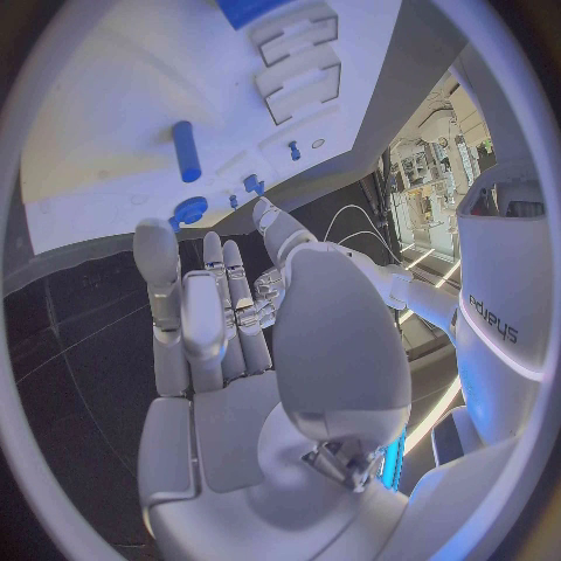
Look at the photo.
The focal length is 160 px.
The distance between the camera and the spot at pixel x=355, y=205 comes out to twenty-six inches.
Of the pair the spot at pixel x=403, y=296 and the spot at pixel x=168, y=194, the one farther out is the spot at pixel x=403, y=296.
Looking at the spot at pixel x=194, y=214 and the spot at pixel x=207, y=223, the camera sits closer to the spot at pixel x=194, y=214.
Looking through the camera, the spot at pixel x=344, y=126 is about eight inches away.
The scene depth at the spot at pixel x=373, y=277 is sixteen inches.
